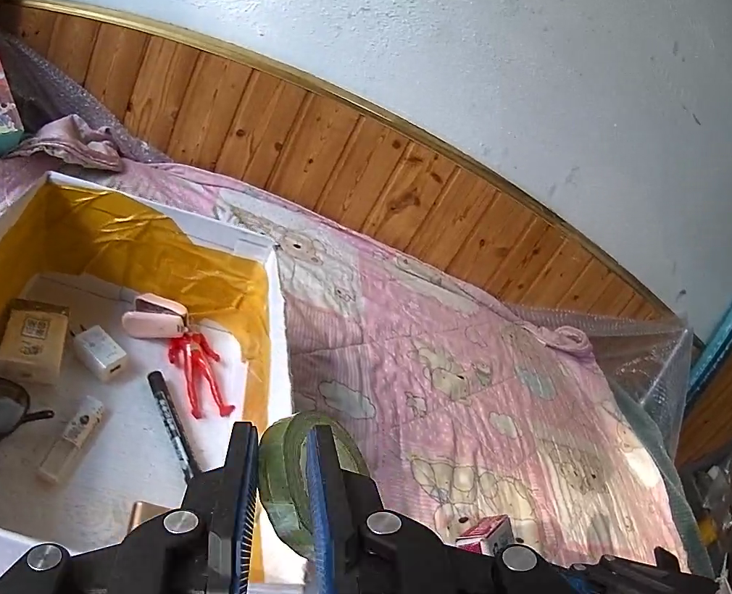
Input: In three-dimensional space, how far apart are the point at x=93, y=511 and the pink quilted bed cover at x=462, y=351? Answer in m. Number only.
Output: 0.565
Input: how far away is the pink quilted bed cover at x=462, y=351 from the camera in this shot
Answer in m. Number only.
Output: 0.687
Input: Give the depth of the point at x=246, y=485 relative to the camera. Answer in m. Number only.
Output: 0.085
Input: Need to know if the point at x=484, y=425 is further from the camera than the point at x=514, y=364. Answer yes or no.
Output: no
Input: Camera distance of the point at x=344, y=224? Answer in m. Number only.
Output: 0.787
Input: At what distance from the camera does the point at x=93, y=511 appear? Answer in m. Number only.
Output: 0.235
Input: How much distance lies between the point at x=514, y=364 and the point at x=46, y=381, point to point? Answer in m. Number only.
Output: 0.701
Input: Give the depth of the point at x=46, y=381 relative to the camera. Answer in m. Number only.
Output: 0.281
